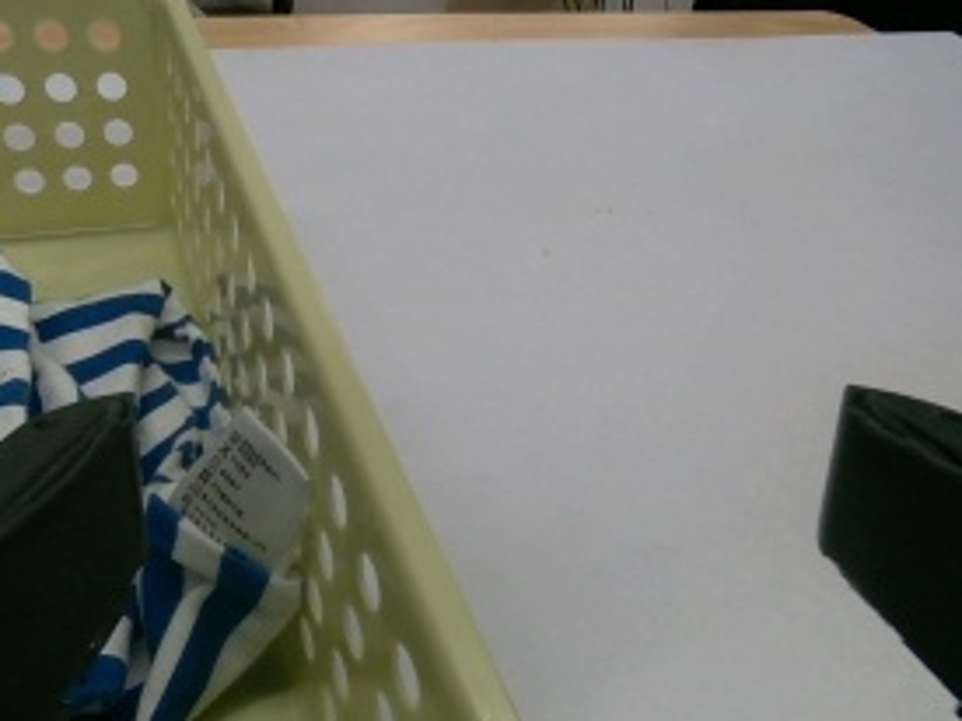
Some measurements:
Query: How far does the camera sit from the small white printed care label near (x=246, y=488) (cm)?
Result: Around 14 cm.
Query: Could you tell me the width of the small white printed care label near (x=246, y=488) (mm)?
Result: Around 24 mm.
